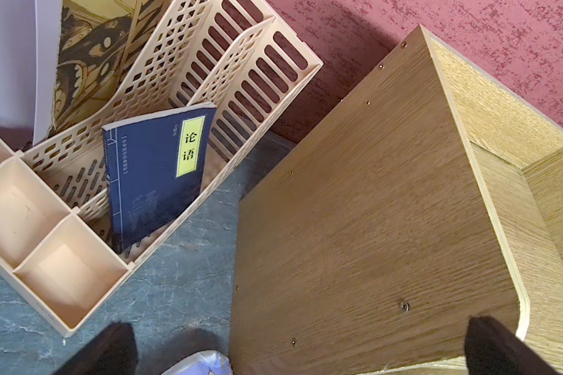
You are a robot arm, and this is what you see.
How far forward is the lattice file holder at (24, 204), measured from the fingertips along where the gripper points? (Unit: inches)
About 10.3 inches.
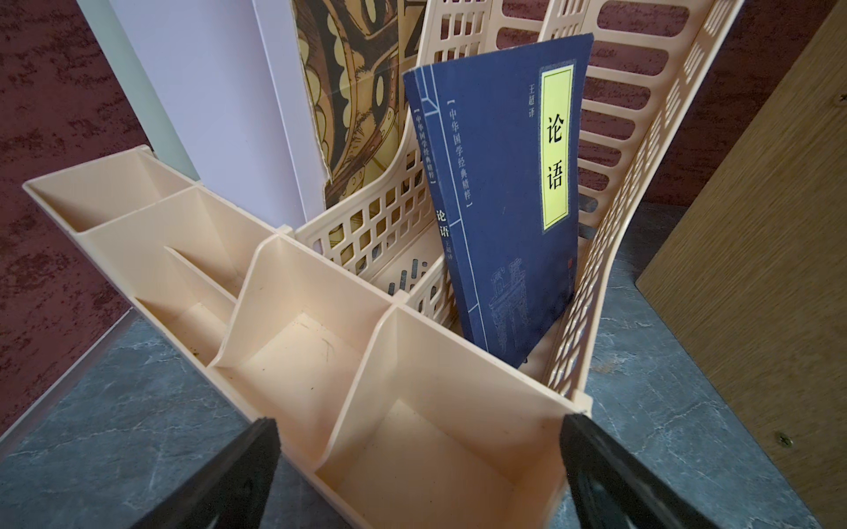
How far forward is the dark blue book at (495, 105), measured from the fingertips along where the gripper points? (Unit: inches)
About 4.3 inches.
